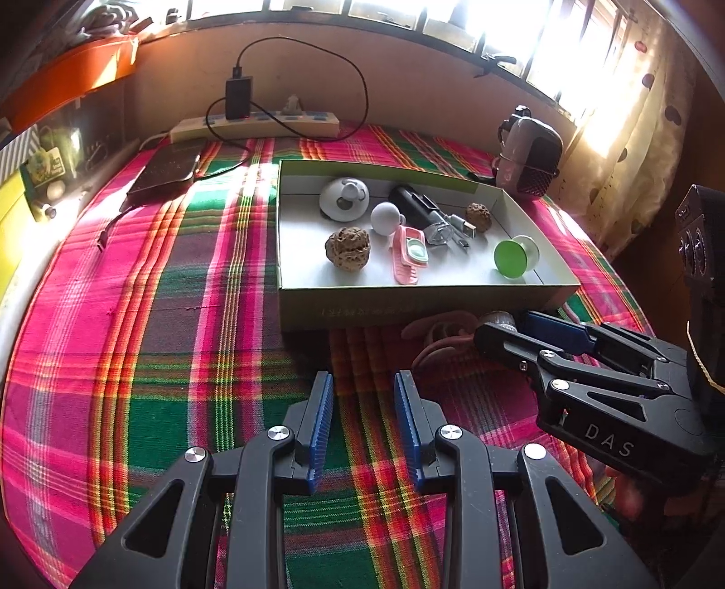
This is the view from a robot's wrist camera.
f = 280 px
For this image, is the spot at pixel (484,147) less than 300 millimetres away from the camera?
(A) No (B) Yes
A
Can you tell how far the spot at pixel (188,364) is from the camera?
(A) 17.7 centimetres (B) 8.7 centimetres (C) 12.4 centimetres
C
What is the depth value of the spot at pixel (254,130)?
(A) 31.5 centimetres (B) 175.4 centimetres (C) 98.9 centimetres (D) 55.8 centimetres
A
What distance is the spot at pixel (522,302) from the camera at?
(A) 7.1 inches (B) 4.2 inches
A
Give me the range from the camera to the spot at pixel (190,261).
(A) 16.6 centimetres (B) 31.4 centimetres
A
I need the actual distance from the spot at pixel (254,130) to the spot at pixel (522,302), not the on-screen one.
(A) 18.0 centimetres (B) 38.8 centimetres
B
